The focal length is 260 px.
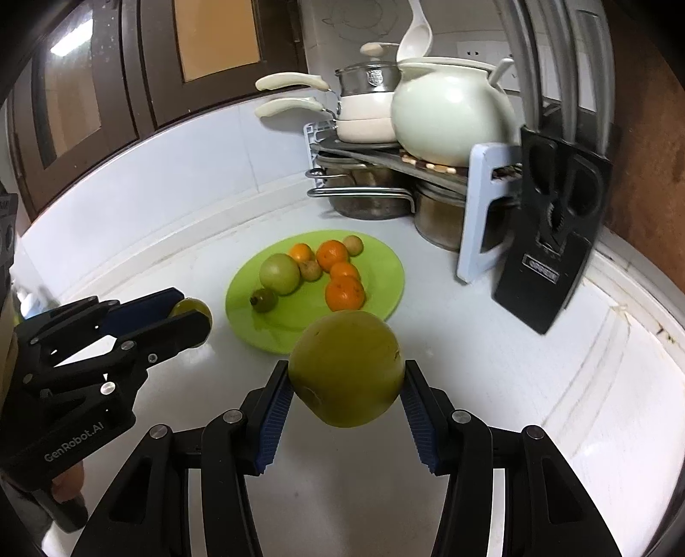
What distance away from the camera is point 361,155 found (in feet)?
1.138

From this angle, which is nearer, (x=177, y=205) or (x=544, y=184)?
(x=544, y=184)

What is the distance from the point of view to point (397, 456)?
0.574ft

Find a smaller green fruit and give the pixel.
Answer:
[193, 306]

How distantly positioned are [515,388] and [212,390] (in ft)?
0.973

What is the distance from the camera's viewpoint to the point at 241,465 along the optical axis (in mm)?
61

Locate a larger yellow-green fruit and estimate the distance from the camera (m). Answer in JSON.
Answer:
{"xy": [347, 373], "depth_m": 0.091}

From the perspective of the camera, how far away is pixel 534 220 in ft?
0.657

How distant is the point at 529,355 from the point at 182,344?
0.293 m

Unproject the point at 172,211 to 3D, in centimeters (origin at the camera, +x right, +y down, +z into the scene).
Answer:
(-35.3, -16.8, 43.3)

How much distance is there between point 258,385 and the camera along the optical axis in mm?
236

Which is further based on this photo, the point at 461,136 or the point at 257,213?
the point at 257,213

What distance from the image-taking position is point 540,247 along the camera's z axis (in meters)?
0.205

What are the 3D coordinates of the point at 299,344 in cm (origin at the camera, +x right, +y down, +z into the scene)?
(-1.9, 2.0, 10.4)

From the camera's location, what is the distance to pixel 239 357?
264 mm

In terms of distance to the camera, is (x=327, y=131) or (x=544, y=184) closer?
(x=544, y=184)

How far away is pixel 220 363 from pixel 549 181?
1.185 feet

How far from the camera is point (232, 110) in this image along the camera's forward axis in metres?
0.380

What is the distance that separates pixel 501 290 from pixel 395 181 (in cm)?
24.0
